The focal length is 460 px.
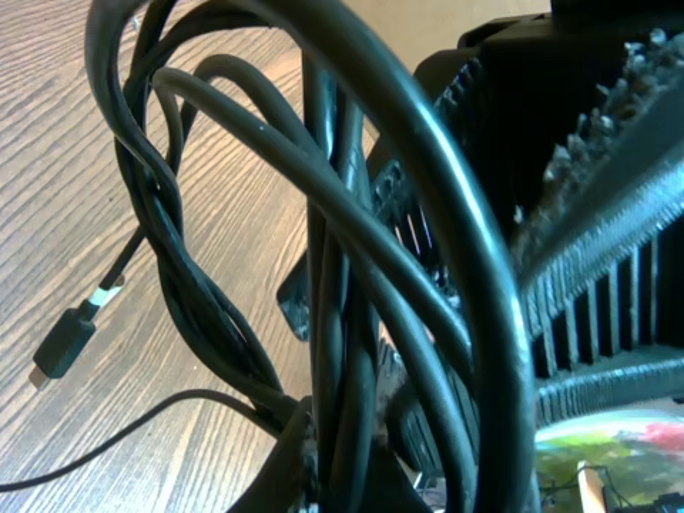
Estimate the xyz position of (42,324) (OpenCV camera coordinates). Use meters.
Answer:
(-0.219, 0.049, 0.335)

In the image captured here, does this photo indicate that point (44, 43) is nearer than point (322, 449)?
No

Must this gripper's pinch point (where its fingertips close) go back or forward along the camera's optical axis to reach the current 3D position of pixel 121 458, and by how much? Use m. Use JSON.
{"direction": "forward", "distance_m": 0.254}

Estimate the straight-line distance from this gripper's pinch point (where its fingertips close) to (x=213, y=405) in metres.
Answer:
0.369

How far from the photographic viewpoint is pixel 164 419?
0.387m

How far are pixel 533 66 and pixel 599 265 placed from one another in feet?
0.195

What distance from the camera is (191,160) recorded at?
1.661 feet

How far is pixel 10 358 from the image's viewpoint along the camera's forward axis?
31.3 cm

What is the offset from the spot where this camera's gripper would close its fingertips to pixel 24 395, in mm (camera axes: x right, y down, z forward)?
(-215, 61, 217)

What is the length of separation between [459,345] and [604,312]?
0.032 metres

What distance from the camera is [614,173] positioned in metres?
0.067

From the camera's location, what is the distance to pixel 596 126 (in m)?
0.072

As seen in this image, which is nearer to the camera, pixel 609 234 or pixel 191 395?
pixel 609 234

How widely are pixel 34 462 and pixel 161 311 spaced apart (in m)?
0.149

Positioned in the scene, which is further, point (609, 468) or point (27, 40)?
point (609, 468)

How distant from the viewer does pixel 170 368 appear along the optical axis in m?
0.406

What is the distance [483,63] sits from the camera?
11.2 centimetres

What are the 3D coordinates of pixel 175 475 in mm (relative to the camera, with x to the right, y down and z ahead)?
(-137, 180, 378)

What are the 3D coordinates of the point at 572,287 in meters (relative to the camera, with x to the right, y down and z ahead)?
(0.034, 0.005, 0.069)

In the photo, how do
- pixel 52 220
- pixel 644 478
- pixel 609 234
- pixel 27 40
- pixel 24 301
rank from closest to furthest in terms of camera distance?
1. pixel 609 234
2. pixel 24 301
3. pixel 52 220
4. pixel 27 40
5. pixel 644 478

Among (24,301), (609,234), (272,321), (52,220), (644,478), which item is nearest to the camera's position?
(609,234)

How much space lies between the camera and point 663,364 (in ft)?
0.263

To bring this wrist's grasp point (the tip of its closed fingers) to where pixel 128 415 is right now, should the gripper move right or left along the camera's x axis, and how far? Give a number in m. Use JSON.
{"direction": "left", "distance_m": 0.168}

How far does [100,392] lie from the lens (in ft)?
1.155

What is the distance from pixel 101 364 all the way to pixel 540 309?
37.1 cm

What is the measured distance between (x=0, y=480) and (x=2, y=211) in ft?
0.608

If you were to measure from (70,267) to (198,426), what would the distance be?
0.570ft
